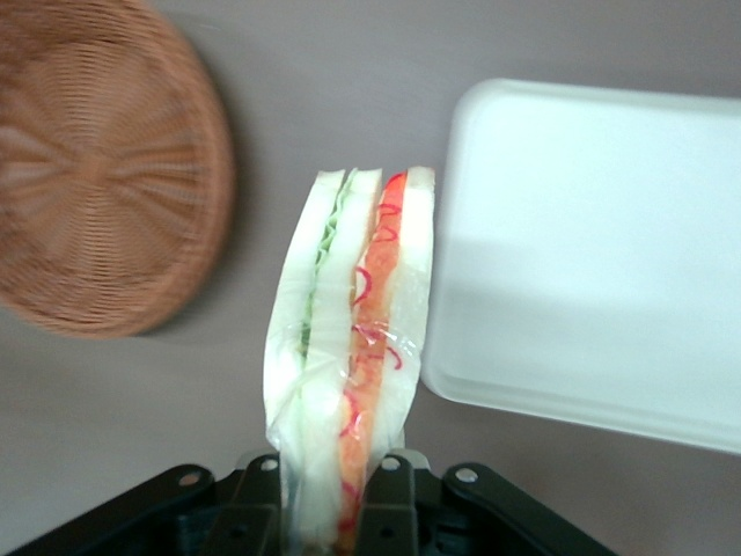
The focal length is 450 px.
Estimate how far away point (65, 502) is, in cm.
50.8
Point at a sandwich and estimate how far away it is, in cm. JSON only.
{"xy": [354, 336], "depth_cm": 12.9}
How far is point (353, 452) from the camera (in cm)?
11.3
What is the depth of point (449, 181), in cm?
36.7
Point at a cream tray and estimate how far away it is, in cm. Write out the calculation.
Position in the image: (591, 254)
Edge pixels: (580, 423), (609, 89)
Span in the image = sqrt((609 - 580)**2 + (423 - 89)**2) = 335 px
Actual span ~ 27.2 cm
Distance from the camera = focal length * actual span / span in the image = 450 * 27.2 / 335 = 36.5 cm
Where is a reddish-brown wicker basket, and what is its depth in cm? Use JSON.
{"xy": [98, 162], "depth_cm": 40.5}
